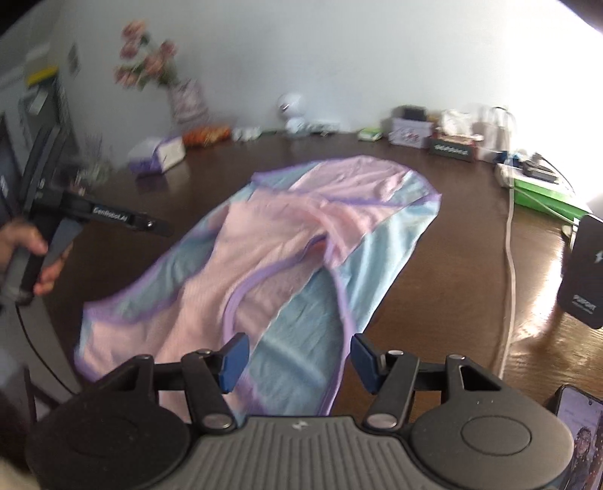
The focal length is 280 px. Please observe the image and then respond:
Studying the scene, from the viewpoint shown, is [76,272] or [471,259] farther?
[76,272]

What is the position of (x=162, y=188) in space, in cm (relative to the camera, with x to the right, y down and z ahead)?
(-32.4, -18.5, 56.1)

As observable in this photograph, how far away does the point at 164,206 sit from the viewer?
0.48 metres

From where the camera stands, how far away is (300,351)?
8.43 inches

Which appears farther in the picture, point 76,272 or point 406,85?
point 406,85

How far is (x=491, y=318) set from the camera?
21.2 centimetres

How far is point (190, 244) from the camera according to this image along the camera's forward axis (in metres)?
0.35

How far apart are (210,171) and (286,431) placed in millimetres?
636

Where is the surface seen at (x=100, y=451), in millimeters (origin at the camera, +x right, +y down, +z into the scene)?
(-42, 37, 36)

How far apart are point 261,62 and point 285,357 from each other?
905 millimetres

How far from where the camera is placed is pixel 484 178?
44.7 centimetres

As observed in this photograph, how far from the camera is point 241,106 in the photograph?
0.86 metres

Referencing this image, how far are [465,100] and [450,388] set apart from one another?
72.7 cm

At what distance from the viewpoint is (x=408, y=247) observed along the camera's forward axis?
30.1 centimetres

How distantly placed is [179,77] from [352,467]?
1301 millimetres

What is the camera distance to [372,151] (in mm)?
583

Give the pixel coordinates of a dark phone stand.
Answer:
(582, 271)

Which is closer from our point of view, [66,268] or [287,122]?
[66,268]
